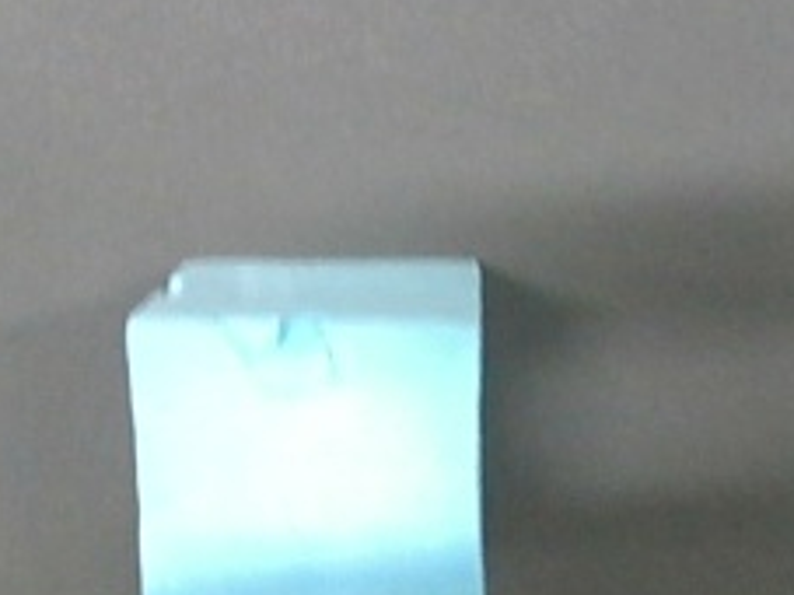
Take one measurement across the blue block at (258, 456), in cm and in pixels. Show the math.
Actual span: about 6.0 cm
Edges: (134, 456), (480, 456)
Span in the image = 480 - 134 = 346 px
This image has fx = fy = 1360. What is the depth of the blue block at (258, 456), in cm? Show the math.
Distance = focal length * actual span / span in the image = 1360 * 6.0 / 346 = 23.6 cm
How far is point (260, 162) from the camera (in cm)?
27.9
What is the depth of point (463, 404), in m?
0.234
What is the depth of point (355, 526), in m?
0.237
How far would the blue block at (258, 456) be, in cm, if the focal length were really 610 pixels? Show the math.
Distance = focal length * actual span / span in the image = 610 * 6.0 / 346 = 10.6 cm
